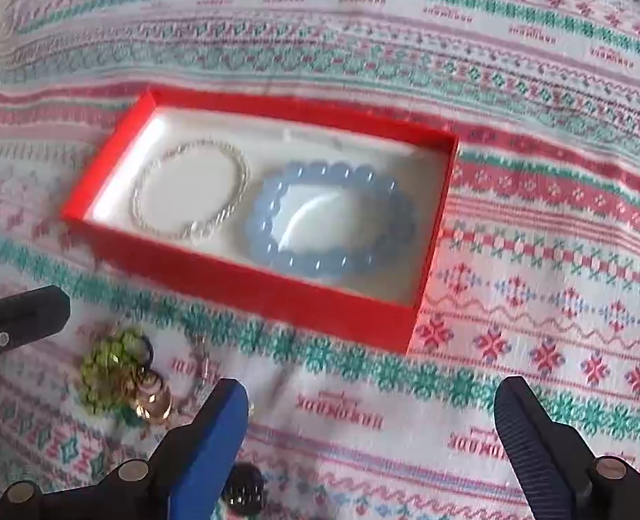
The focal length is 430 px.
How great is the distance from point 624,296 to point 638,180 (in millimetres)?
90

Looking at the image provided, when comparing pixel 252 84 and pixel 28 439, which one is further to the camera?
pixel 252 84

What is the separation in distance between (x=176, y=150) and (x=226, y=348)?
0.376 ft

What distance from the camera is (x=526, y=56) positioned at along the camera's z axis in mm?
283

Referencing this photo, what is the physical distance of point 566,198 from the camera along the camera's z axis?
8.85 inches

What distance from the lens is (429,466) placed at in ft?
0.59

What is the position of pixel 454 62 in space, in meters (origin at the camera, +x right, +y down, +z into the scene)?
(0.097, -0.149, 0.284)

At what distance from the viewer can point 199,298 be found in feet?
0.75

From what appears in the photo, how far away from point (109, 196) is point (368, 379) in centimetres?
17.1

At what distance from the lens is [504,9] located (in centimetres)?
30.2

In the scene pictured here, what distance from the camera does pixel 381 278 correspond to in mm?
183

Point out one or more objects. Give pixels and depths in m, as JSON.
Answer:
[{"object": "red box", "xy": [259, 286], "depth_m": 0.190}]

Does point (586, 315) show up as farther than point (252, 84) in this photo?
No

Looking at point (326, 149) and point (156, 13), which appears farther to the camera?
point (156, 13)

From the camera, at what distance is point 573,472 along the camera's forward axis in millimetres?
67

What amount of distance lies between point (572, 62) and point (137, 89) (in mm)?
349

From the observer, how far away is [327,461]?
186 millimetres

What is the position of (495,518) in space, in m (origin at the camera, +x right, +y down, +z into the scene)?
(0.080, 0.124, 0.163)
